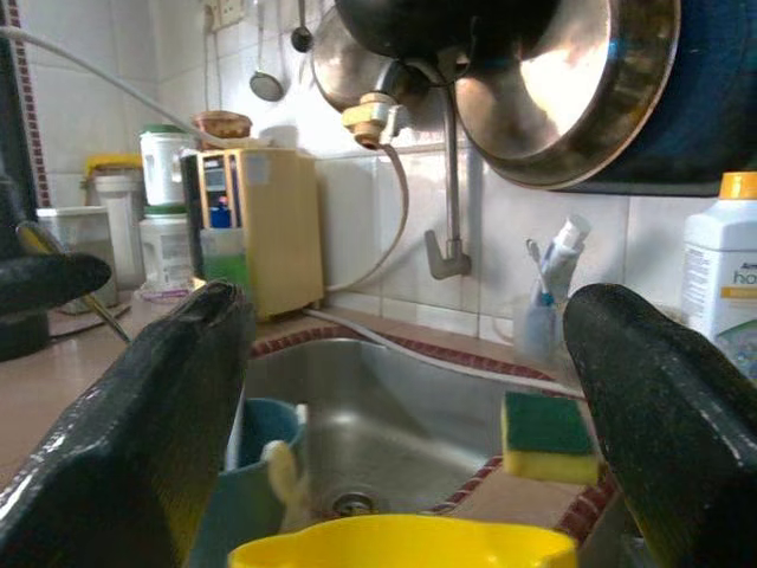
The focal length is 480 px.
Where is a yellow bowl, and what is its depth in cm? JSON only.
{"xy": [402, 544], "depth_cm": 23.7}
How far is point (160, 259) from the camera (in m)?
0.955
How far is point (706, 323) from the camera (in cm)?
42.2
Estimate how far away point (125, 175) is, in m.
1.071
